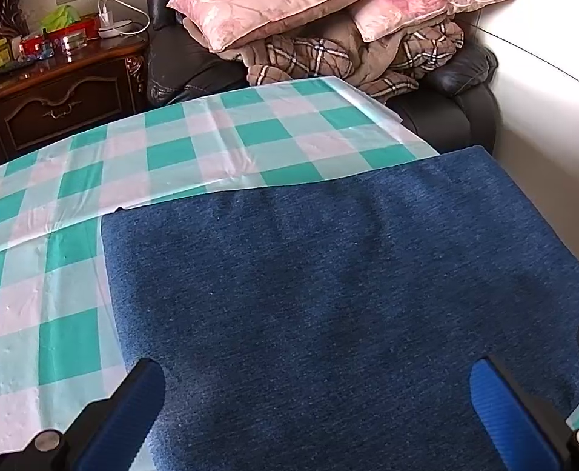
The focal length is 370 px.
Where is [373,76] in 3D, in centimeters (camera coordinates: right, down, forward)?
(18.5, -36.2, 78.0)

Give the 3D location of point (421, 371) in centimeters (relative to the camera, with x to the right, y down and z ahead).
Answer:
(7.4, 7.7, 19.2)

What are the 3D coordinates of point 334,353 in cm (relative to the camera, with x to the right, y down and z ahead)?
(2.5, 6.7, 20.4)

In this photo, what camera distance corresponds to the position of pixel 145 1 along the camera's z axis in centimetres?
109.8

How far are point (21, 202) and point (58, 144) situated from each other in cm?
13.0

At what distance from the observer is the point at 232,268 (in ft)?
0.80

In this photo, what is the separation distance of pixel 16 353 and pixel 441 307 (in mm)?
317

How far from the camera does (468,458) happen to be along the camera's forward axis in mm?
150

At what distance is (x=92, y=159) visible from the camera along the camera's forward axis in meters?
0.41

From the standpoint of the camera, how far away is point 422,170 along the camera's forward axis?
298 millimetres

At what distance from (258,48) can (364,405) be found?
67.2 centimetres

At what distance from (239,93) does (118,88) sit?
653 mm

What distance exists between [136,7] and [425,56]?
1.01m

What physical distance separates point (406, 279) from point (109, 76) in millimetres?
1039

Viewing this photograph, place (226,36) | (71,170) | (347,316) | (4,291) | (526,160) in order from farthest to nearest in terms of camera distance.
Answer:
(526,160), (226,36), (71,170), (4,291), (347,316)

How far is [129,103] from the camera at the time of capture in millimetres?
1006

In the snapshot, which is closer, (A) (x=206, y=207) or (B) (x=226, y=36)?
(A) (x=206, y=207)

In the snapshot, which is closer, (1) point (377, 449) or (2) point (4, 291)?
(1) point (377, 449)

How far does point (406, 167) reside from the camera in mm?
301

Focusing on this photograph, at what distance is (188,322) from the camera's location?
0.714 feet

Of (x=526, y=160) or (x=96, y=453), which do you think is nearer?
(x=96, y=453)

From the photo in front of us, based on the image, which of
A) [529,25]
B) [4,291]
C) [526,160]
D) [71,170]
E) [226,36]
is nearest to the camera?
[4,291]

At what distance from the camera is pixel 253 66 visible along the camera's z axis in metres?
0.68
